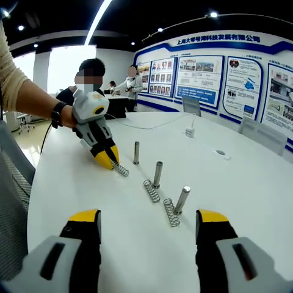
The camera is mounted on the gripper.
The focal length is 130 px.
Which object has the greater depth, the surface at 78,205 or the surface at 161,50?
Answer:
surface at 161,50
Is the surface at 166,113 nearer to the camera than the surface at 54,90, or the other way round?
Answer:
surface at 166,113
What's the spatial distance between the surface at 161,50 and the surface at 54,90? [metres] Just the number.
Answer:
3.47
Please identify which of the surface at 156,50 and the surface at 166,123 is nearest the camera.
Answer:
surface at 166,123
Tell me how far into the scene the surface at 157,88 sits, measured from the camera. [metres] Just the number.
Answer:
3.31
